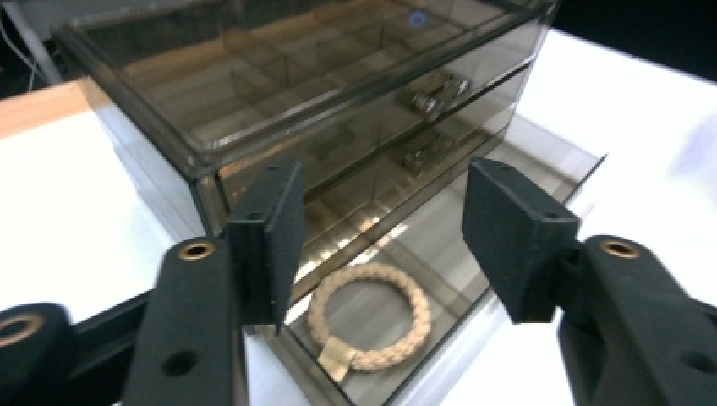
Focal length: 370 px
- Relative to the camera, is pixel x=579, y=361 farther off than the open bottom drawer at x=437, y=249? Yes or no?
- No.
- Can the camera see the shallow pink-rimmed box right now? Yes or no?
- No.
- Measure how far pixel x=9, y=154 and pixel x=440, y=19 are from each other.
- 317 mm.
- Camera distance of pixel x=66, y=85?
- 350 mm.
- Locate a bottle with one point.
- Bottle not found.
